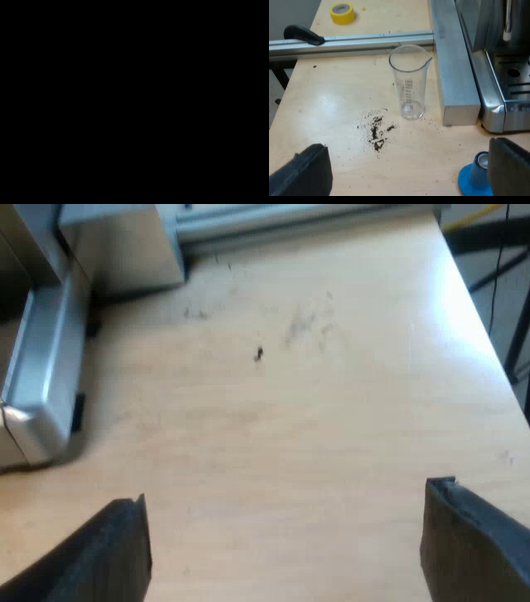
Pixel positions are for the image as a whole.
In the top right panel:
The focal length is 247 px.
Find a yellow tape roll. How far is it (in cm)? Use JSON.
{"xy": [342, 13], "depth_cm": 58.0}
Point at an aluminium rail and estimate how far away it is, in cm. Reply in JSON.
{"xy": [350, 40], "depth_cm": 50.4}
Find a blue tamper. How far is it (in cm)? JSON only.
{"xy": [474, 178], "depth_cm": 29.3}
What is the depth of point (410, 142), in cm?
37.8
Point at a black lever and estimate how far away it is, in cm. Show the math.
Location: (303, 34)
Edge pixels: (284, 30), (328, 40)
Apparent size = √((328 − 284)² + (40 − 30)²) = 45 px
True size ≈ 9.1 cm
Depth = focal length × true size ÷ apparent size = 247 × 9.1 ÷ 45 = 49.9 cm
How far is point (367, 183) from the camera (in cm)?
34.1
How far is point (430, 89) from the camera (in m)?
0.444
